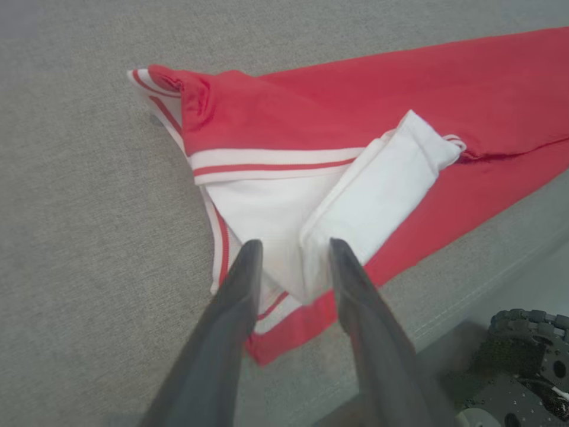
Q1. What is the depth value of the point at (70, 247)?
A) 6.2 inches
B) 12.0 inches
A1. A

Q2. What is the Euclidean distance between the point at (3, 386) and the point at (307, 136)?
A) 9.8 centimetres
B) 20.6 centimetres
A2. B

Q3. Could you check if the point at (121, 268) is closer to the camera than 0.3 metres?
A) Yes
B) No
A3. A

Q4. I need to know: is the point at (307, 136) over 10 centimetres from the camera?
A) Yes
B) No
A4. A

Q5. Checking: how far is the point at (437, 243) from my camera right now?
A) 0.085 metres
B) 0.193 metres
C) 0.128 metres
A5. B

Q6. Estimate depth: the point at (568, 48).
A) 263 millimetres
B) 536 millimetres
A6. A

